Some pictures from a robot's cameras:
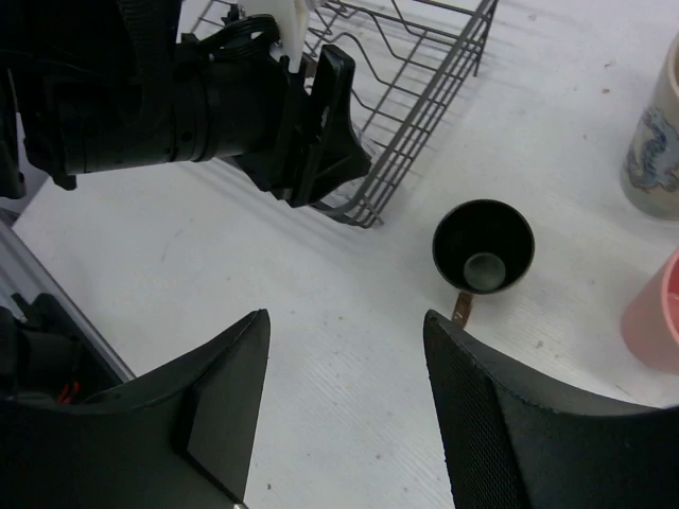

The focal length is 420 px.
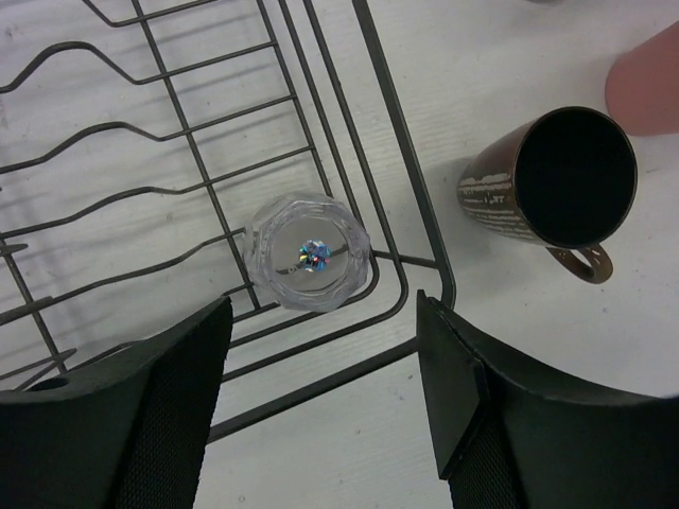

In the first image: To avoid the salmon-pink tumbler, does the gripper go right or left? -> Left.
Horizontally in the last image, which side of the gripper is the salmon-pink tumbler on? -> Right.
